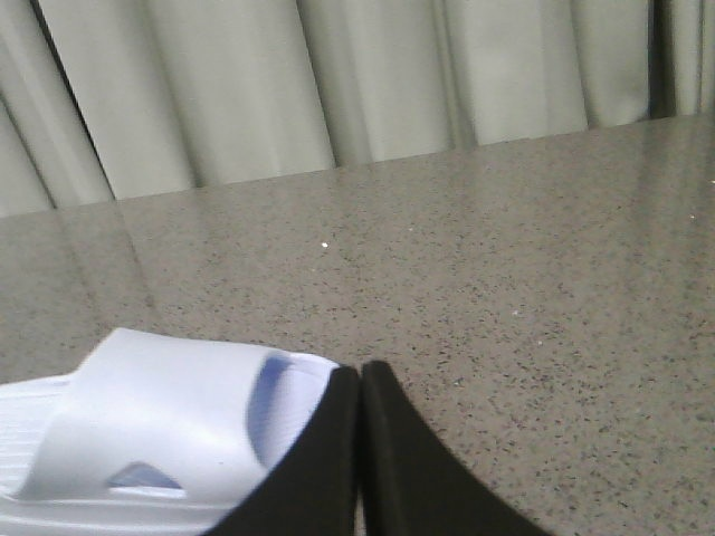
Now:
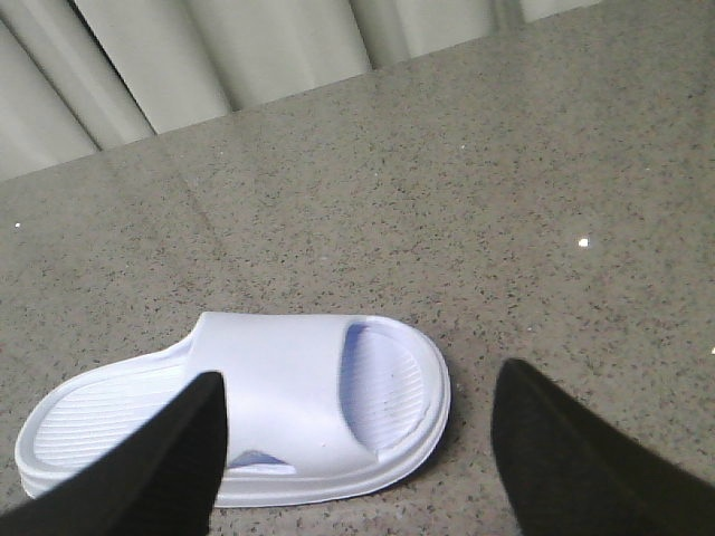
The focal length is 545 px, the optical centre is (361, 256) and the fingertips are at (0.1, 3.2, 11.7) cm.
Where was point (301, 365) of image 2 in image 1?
[210, 382]
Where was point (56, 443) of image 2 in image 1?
out of view
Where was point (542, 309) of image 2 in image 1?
[471, 366]
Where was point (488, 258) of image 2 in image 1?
[423, 320]
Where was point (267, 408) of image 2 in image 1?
[165, 418]
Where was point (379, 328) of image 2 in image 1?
[303, 365]
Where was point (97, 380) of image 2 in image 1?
out of view
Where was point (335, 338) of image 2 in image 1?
[252, 364]
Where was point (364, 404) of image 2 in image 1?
[276, 439]
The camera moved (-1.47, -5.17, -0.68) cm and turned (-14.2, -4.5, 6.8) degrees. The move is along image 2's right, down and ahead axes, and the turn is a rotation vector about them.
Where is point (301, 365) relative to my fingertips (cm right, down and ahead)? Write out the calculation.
Same point in image 1: (210, 382)
Lens distortion: small
Without the rotation = (210, 382) rotated by (14.2, 4.5, -6.8) degrees = (266, 258)
Parallax in y = 258 - 365 = -107 px
Pixels from centre = 258 - 256 = 2 px
Depth = (focal length × move down - pixels from centre × move ahead) / parallax = (545 × (-5.17) - 2 × (-0.68)) / (-107) = (-2817.65 - (-1.36)) / (-107) = -2816.29 / (-107) = 26.3 cm
Right of the camera = (x - centre x) × depth / focal length = (301 - 361) × 26.3 / 545 = -2.9 cm
Down from the camera = (y - centre y) × depth / focal length = (365 - 256) × 26.3 / 545 = 5.3 cm
Offset = (right, down, depth) - fingertips = (-2.9, 5.3, 26.3) - (0.1, 3.2, 11.7) = (-3.0, 2.1, 14.6) cm
Between the fingers? no
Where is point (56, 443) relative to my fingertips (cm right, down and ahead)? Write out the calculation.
Same point in image 1: out of view, so can't triangulate
Depth ≈ 30.2 cm
Right of the camera ≈ -16.7 cm
Down from the camera ≈ 10.3 cm
Offset = (right, down, depth) - fingertips = (-16.7, 10.3, 30.2) - (0.1, 3.2, 11.7) = (-16.8, 7.1, 18.5) cm
Between the fingers? no
